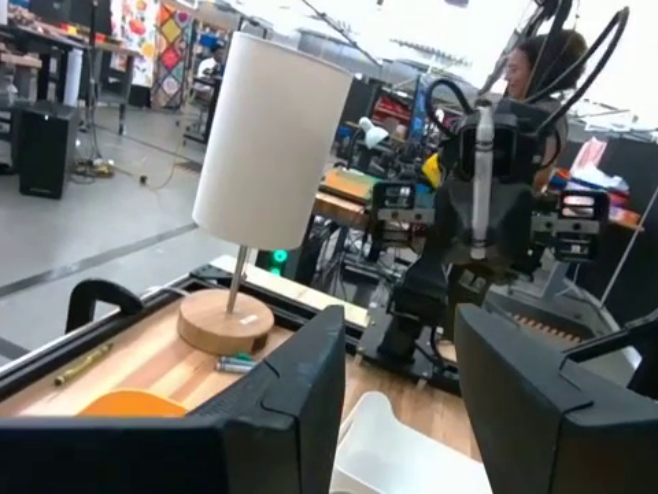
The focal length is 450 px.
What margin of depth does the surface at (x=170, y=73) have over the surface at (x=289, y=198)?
5138 millimetres.
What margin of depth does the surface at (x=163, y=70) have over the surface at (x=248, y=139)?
5158 millimetres.
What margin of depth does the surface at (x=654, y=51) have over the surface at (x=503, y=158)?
3760 millimetres.
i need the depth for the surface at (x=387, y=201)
389 millimetres.
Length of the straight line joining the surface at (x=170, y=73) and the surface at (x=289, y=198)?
5877 millimetres.
